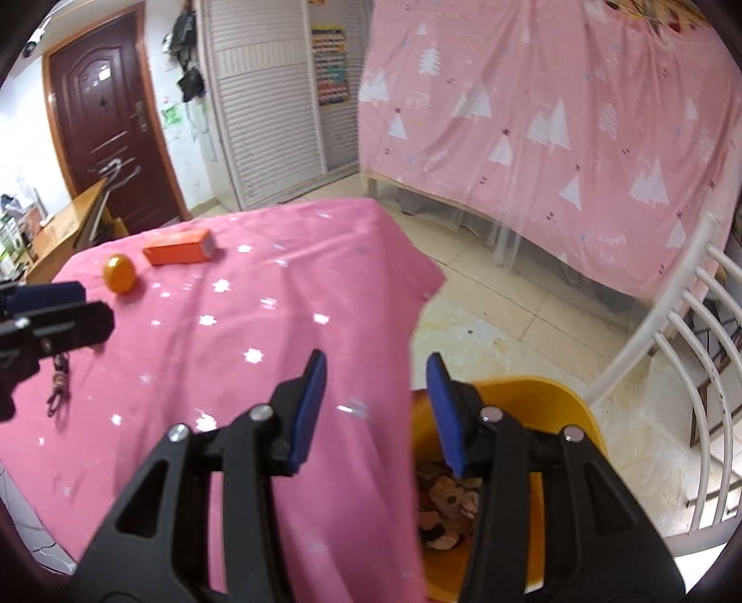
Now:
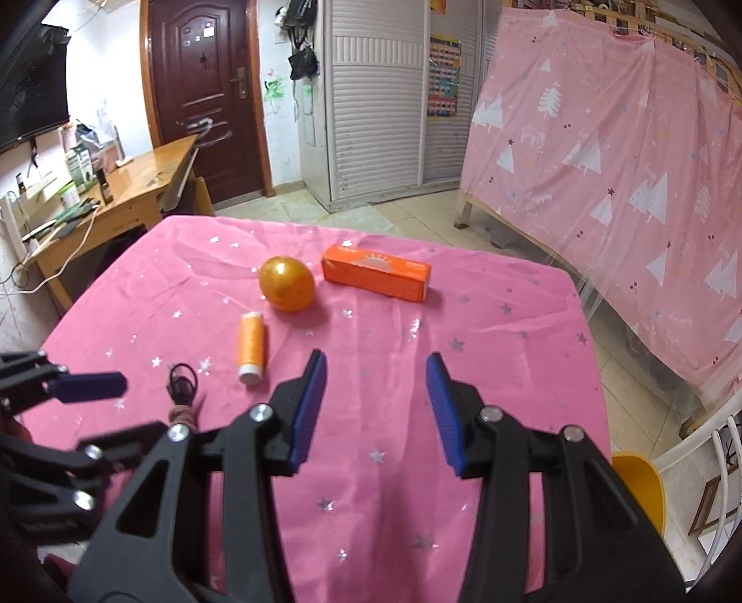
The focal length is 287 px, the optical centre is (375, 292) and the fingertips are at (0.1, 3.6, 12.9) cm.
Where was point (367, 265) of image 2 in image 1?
[167, 243]
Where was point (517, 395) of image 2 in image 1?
[266, 316]
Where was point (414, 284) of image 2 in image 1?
[195, 247]
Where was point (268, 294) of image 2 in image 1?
[107, 285]
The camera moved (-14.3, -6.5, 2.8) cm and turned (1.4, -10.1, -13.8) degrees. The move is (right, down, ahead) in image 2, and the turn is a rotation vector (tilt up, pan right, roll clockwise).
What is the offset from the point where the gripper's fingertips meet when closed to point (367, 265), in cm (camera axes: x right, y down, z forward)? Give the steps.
Match in image 1: (167, 243)
Lens distortion: too large to triangulate
Estimated depth ≈ 23.5 cm
Right of the camera = (x - centre x) · depth / focal length = (367 - 375) · 23.5 / 287 = -0.7 cm
Down from the camera = (y - centre y) · depth / focal length = (265 - 292) · 23.5 / 287 = -2.2 cm
Offset = (right, down, depth) - fingertips = (-0.7, -2.2, 23.5) - (0.1, 3.6, 12.9) = (-0.8, -5.8, 10.6) cm
Would closing now pinch that exact spot? no
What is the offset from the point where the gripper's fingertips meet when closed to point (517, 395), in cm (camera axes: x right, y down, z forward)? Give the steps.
Match in image 1: (266, 316)
Lens distortion: too large to triangulate
Estimated depth ≈ 16.9 cm
Right of the camera ≈ 9.7 cm
Down from the camera ≈ 7.1 cm
Offset = (right, down, depth) - fingertips = (9.7, 7.1, 16.9) - (0.1, 3.6, 12.9) = (9.6, 3.5, 4.0) cm
Would closing now pinch that exact spot? no
